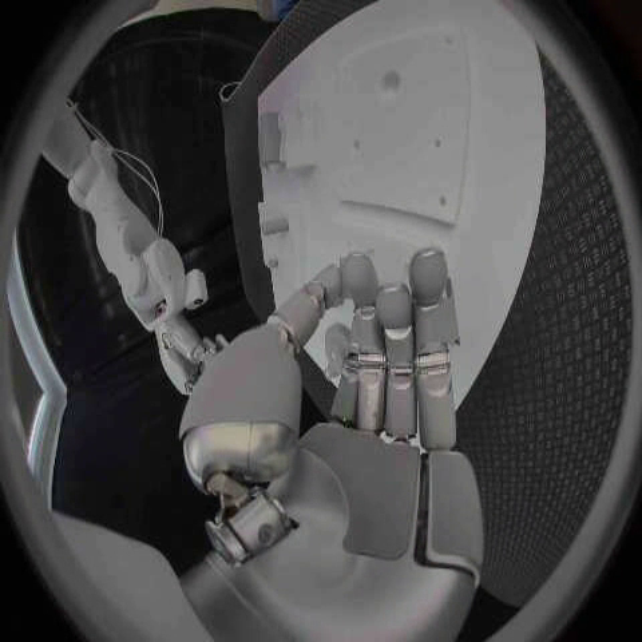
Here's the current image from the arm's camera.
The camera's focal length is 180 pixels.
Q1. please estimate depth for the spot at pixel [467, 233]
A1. 9.0 cm

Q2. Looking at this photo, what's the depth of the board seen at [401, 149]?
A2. 9.7 cm

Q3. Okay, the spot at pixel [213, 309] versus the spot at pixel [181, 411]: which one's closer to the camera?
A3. The spot at pixel [181, 411]

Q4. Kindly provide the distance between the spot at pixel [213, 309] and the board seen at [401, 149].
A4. 146.9 cm

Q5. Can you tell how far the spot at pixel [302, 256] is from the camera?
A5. 23.9 cm

